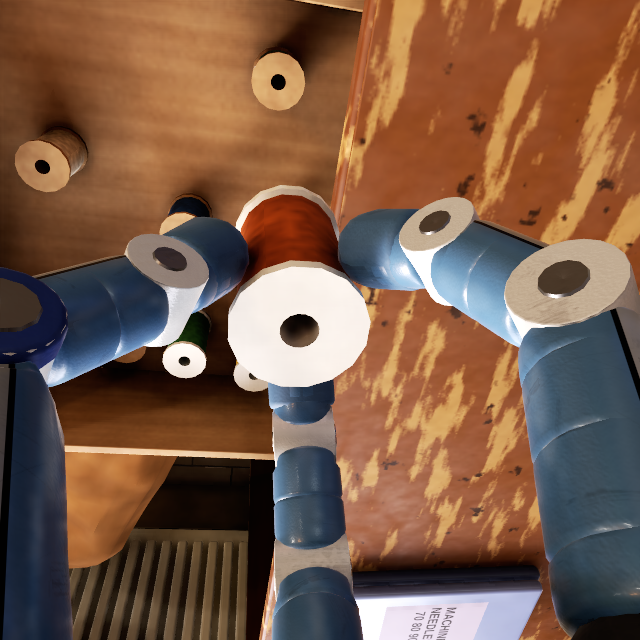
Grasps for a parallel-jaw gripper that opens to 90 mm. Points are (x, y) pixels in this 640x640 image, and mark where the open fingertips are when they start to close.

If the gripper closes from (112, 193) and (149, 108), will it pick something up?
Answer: No

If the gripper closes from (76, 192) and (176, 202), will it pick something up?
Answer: No

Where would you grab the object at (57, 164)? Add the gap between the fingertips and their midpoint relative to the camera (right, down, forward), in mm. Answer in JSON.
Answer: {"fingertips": [[26, 118], [89, 187]], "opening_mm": 54, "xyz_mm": [-174, -110, 355]}

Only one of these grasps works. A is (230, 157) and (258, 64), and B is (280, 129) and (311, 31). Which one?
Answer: B

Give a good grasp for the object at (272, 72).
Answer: [[236, 83], [318, 67]]

